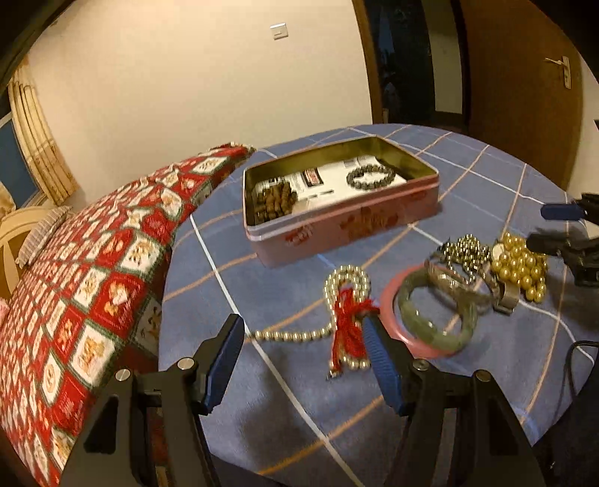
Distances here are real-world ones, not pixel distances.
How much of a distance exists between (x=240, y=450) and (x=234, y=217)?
9.94 inches

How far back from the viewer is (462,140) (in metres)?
0.329

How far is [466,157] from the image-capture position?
0.290 m

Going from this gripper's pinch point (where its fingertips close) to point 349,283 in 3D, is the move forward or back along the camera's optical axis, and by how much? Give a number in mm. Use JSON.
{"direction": "forward", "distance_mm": 54}

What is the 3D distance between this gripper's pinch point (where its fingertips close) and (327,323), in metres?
0.041

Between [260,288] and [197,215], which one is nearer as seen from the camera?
[260,288]

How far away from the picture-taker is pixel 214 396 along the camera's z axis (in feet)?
0.223

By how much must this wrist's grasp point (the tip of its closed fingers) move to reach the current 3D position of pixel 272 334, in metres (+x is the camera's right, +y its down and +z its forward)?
(-0.021, 0.020, 0.026)

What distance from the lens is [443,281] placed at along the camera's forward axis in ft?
0.438

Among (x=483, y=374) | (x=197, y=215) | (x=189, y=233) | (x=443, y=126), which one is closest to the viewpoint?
(x=483, y=374)

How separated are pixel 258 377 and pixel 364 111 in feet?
4.808

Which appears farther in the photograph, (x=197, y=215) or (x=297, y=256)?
(x=197, y=215)

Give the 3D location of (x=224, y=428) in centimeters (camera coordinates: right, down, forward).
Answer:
(-5.0, 10.9, 11.2)

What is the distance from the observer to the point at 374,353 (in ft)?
0.312

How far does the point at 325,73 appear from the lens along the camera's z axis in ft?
3.305

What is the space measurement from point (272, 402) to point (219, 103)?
1.626 metres

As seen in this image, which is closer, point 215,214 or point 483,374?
point 483,374

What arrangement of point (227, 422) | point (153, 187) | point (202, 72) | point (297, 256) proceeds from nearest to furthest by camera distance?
point (227, 422) → point (297, 256) → point (153, 187) → point (202, 72)

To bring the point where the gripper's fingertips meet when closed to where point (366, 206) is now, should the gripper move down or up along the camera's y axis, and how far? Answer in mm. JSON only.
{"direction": "up", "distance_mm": 80}

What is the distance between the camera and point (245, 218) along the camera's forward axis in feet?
0.661

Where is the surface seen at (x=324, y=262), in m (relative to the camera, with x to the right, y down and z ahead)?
(0.020, 0.004, 0.209)

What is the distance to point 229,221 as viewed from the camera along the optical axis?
277mm

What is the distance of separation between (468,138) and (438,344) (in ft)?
1.484

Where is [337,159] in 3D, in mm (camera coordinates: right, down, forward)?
(52, -144, 312)

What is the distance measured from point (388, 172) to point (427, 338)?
236mm

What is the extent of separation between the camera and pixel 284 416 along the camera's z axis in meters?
0.113

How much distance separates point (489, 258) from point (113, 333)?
0.436 metres
